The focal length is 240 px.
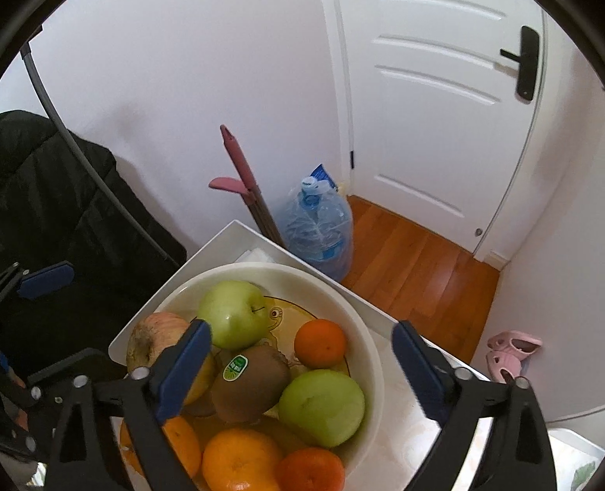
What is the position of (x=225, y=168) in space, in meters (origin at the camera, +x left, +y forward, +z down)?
(0.242, 0.705, -0.245)

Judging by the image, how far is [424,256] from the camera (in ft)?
3.400

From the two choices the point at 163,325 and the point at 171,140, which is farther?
the point at 171,140

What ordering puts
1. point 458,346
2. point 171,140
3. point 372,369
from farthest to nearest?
1. point 458,346
2. point 171,140
3. point 372,369

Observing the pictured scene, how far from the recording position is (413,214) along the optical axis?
113.7 cm

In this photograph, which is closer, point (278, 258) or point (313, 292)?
point (313, 292)

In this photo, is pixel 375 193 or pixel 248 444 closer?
pixel 248 444

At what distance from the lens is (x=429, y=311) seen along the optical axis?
0.874m

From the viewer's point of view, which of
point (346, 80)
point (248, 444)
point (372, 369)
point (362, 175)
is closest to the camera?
point (248, 444)

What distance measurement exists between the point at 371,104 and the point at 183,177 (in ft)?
2.565

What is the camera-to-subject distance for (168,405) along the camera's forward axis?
0.058 m

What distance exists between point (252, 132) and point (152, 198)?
38.1 centimetres

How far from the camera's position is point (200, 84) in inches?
19.38

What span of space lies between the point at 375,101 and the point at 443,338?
1008 mm

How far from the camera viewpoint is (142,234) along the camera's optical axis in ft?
1.232

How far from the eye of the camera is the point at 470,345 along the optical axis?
0.744 m

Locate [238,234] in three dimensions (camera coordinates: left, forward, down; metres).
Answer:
(0.063, 0.230, -0.011)

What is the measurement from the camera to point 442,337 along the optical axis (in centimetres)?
79.8

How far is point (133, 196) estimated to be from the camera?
430mm

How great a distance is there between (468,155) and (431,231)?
0.495 metres

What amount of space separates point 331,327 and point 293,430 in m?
0.074

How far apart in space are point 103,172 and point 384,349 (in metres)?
0.552

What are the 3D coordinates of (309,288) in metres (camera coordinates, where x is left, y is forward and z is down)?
(-0.005, 0.179, 0.033)
